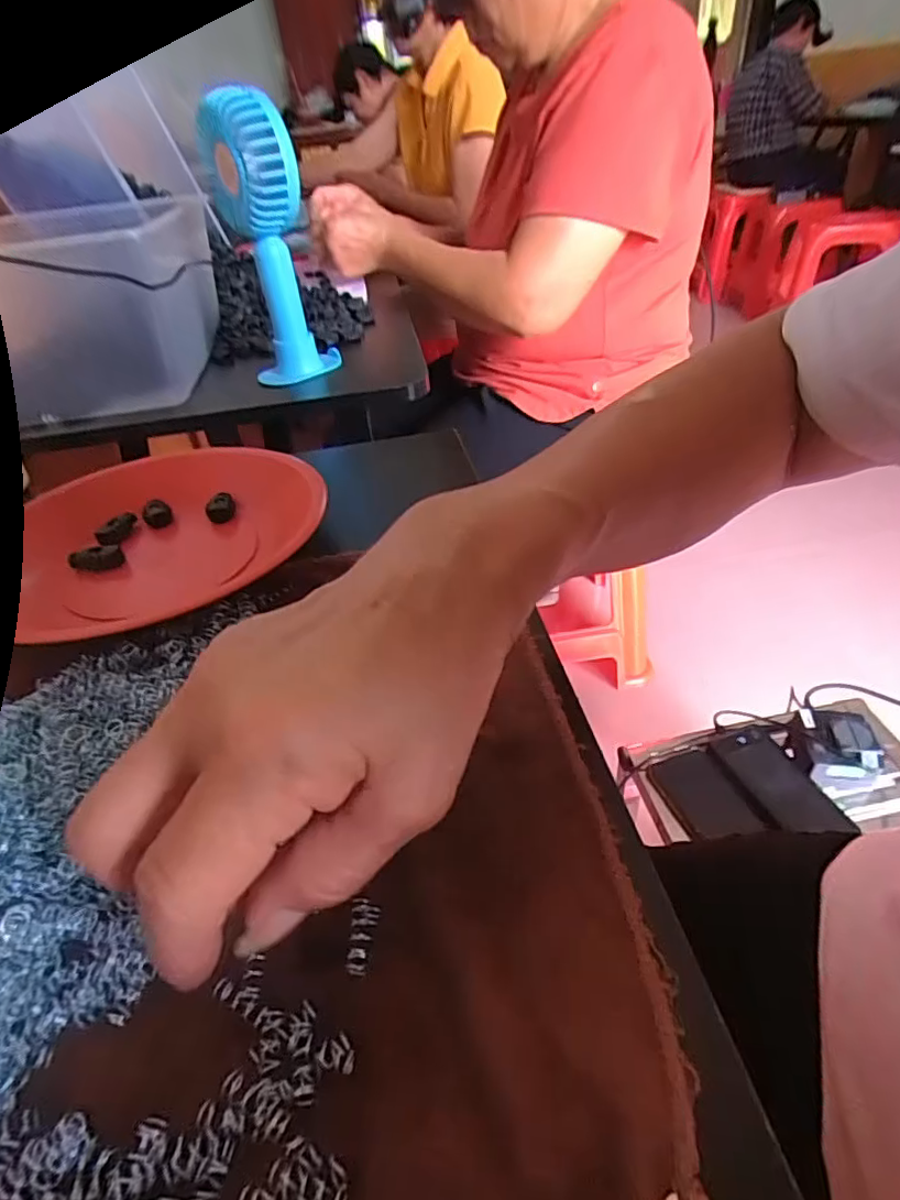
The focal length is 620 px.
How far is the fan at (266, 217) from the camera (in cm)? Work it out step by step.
Endpoints: (228, 84), (306, 382)
Physical size ≈ 28.3 cm
Apparent size = √((306 − 228)² + (382 − 84)²) = 308 px
Distance = focal length × physical size ÷ apparent size = 620 × 28.3 ÷ 308 = 57.0 cm
